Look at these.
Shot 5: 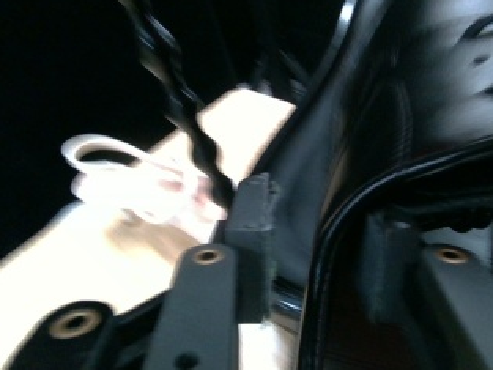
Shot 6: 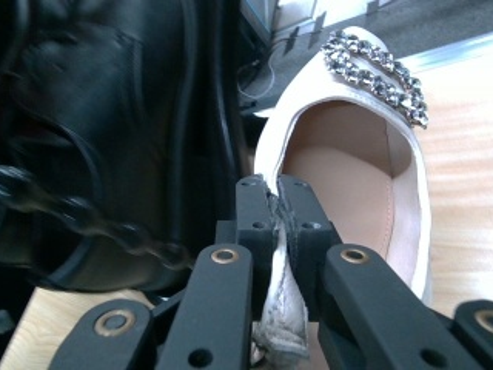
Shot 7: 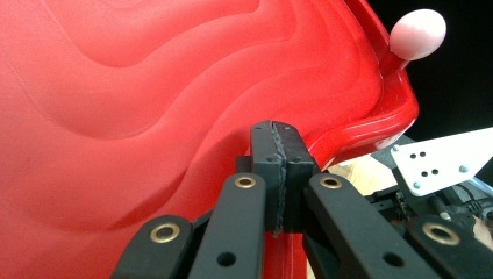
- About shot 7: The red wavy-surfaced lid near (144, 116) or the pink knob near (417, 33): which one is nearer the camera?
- the red wavy-surfaced lid
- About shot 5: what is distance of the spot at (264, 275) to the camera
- 3.5 inches
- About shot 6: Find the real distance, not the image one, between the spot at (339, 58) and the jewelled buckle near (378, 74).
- 0.7 inches
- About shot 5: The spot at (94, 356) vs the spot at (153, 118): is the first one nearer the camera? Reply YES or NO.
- YES
